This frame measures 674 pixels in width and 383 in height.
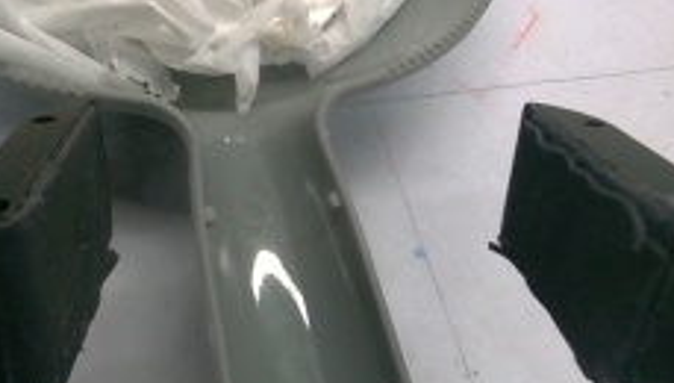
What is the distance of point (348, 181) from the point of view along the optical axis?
154mm

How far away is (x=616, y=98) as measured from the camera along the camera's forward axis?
191mm

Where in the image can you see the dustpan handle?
(281, 340)

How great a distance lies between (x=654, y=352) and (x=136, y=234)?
0.098 meters

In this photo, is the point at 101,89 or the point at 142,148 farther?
the point at 142,148

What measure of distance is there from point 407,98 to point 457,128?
1.5 centimetres

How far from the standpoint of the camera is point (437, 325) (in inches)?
5.65

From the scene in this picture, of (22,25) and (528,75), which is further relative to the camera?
(528,75)

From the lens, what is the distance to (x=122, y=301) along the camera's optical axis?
0.126m

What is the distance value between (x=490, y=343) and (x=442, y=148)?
5.0 cm

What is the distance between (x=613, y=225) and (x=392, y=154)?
0.084m

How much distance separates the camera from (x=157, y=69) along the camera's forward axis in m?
0.114

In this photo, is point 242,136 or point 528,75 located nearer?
point 242,136

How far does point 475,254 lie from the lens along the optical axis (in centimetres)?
15.4

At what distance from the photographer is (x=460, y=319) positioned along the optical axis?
0.145 meters

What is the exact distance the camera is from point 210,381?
4.91 inches

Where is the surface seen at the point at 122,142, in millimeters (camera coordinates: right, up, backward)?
(-49, 11, -140)

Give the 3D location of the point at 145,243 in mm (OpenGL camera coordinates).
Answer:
(-41, -11, -133)
